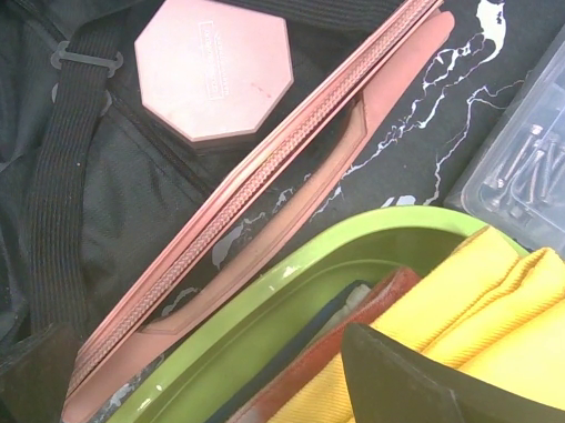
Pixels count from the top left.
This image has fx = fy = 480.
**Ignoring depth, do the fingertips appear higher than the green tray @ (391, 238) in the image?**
No.

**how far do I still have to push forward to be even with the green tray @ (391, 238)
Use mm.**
58 mm.

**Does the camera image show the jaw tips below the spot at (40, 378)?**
No.

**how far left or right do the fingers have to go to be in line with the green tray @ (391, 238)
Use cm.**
Around 7.7 cm to the right.

